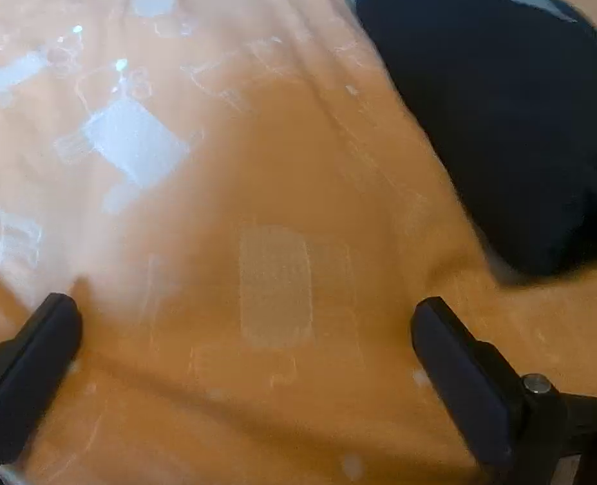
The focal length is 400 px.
Question: Please report the distance between the lens and the point at (336, 44).
Answer: roughly 19.3 cm

Question: Need depth of the point at (53, 207) from the camera.
Answer: roughly 10.8 cm

Question: Depth to the point at (416, 176), please.
Answer: roughly 14.6 cm

